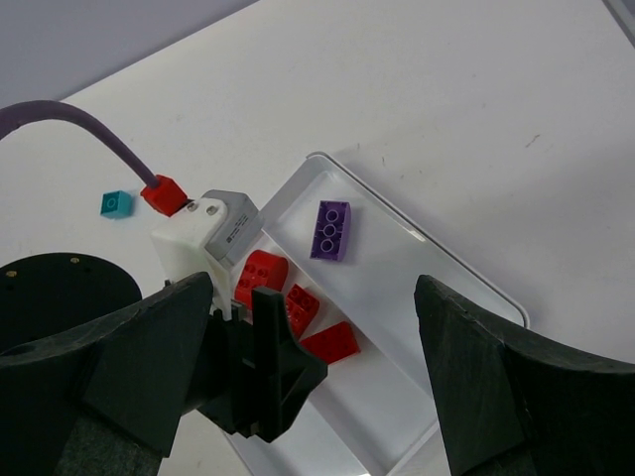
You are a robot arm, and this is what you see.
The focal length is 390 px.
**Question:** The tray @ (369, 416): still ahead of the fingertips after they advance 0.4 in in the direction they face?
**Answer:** Yes.

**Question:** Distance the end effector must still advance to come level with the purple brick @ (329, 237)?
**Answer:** The purple brick @ (329, 237): 173 mm.

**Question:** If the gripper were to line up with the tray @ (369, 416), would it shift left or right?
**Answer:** For the tray @ (369, 416), it's right.

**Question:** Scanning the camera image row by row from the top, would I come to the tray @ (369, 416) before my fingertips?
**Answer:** No.

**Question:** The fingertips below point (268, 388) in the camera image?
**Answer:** No.

